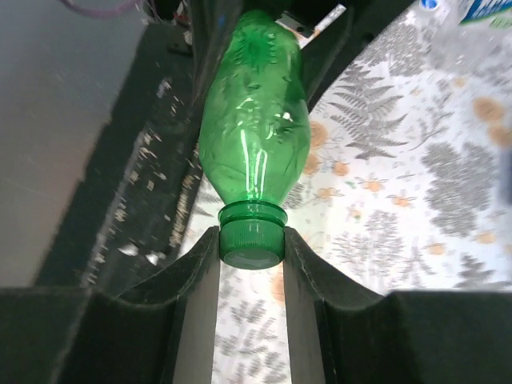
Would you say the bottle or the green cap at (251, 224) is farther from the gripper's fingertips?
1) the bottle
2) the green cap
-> 1
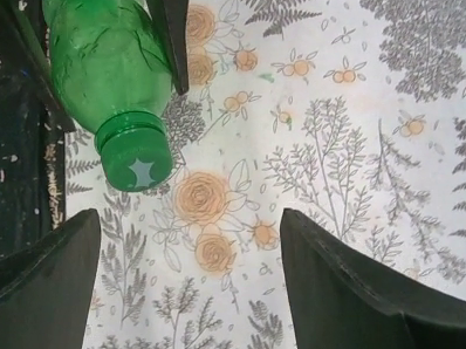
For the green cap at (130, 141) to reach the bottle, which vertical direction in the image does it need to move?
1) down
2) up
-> 2
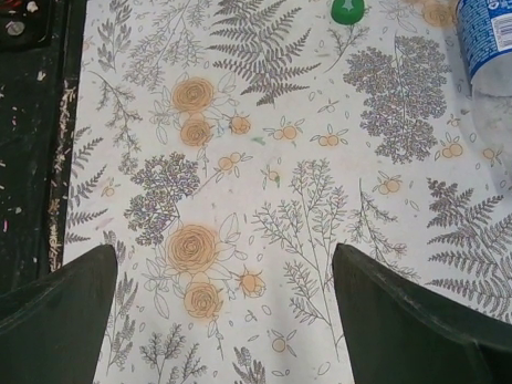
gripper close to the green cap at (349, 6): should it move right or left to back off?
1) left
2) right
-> 1
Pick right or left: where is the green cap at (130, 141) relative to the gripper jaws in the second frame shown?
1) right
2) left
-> 2
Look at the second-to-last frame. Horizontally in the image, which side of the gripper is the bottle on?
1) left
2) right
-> 1
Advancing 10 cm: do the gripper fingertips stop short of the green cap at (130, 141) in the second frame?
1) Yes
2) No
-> 2
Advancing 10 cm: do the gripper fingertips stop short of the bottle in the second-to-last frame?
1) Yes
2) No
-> 2
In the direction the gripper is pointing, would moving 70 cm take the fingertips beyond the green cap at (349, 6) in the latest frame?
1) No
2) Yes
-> 2
